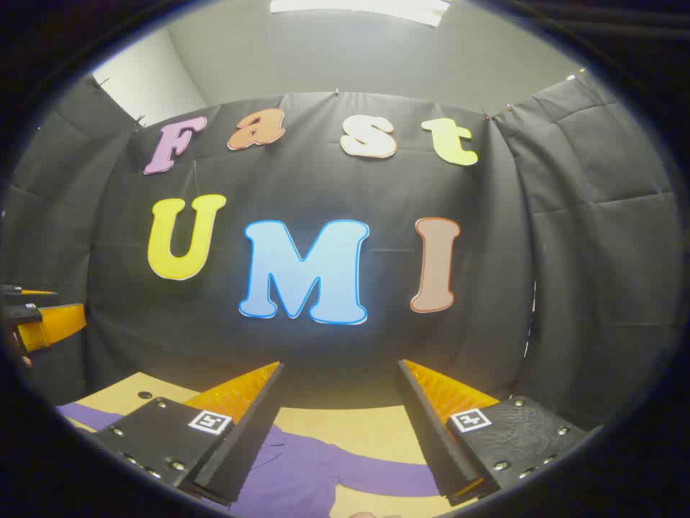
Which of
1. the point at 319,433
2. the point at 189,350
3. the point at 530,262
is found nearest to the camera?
the point at 319,433

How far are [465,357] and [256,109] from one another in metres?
1.41

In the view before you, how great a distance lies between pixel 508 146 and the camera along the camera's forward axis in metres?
0.77

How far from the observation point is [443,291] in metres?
0.65

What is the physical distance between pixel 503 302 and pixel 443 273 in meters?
0.26

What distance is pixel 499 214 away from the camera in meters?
0.70

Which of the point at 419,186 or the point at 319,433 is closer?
the point at 319,433

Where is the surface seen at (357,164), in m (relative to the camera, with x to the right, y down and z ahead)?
(0.044, -0.363, 0.720)

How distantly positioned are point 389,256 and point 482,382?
1.962 feet

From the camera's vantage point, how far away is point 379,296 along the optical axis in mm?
626

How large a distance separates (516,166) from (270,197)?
1.01 metres

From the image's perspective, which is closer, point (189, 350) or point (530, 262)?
point (189, 350)

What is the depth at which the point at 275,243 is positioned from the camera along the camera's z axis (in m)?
0.61

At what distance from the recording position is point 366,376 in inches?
23.54

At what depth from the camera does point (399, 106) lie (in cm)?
85.1

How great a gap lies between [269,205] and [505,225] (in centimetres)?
81.5

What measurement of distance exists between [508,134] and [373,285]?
1.08 m

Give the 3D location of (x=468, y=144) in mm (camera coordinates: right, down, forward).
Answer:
(545, -573, 795)

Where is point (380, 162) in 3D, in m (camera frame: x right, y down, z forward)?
(0.124, -0.381, 0.731)

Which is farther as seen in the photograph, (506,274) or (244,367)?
(506,274)

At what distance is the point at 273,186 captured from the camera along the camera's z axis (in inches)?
26.74

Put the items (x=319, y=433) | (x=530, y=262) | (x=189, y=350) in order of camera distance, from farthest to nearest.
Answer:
(x=530, y=262) → (x=189, y=350) → (x=319, y=433)

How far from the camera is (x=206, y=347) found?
55.9cm
